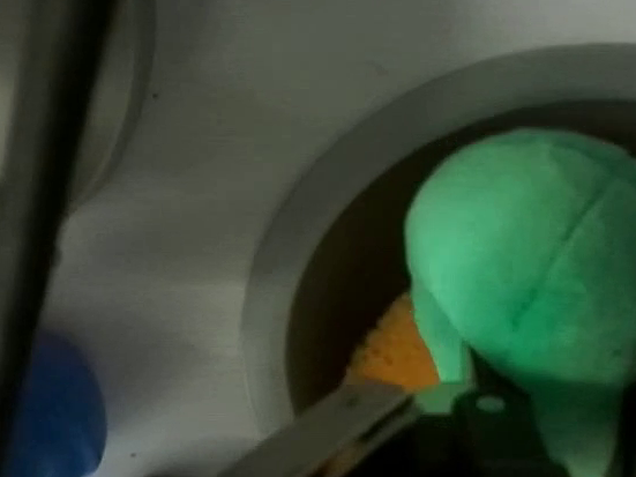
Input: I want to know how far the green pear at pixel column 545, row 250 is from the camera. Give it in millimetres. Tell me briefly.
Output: About 135 mm from the camera.
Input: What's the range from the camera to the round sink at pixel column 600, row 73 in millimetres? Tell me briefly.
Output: The depth is 169 mm.
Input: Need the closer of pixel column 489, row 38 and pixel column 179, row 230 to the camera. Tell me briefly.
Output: Pixel column 489, row 38, I think.
